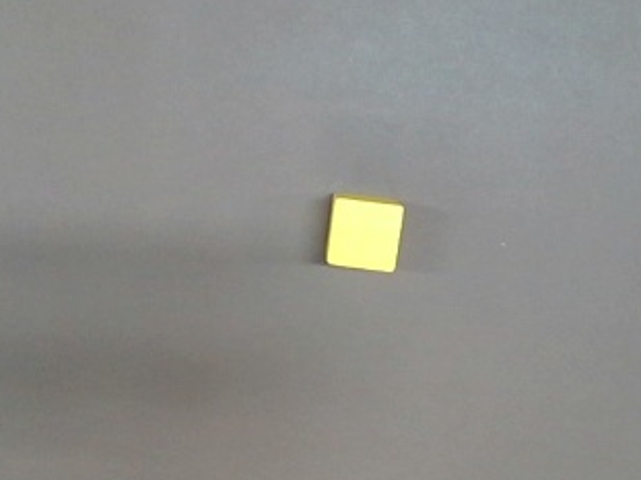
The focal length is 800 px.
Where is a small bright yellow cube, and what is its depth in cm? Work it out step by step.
Location: (365, 223)
Edge pixels: (361, 269), (369, 197)
Size in the image = √((369 − 361)² + (269 − 197)²) = 72 px
Real size ≈ 5.3 cm
Depth = focal length × real size ÷ size in the image = 800 × 5.3 ÷ 72 = 58.9 cm
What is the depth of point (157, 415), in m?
0.66
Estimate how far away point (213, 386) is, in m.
0.65
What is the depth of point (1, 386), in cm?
65.4
